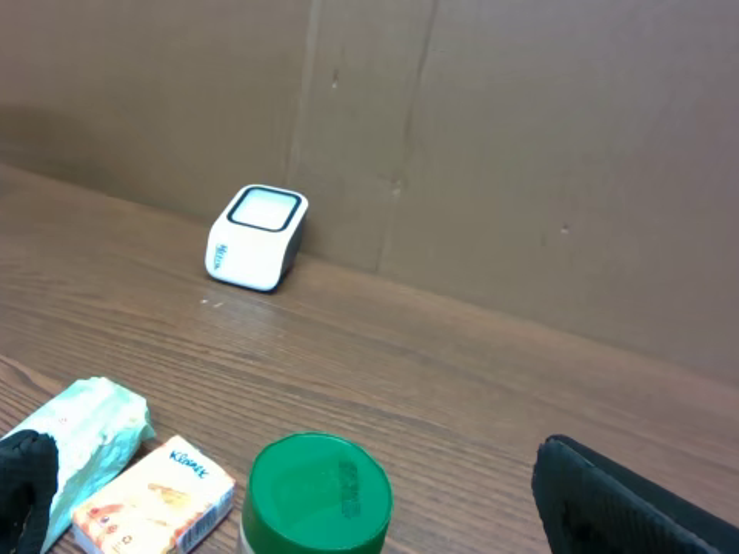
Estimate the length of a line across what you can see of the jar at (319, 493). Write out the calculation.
Actual size ~ 6.4 cm
Edge pixels: (247, 493), (391, 493)
Size in the image = 391 - 247 = 144 px
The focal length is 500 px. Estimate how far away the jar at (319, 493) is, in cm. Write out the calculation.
Depth = focal length * actual size / size in the image = 500 * 6.4 / 144 = 22.2 cm
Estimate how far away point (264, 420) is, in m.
0.374
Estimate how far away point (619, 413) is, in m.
0.443
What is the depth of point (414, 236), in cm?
61.9
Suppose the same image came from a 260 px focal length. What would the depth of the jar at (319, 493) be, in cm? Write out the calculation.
Depth = focal length * actual size / size in the image = 260 * 6.4 / 144 = 11.6 cm
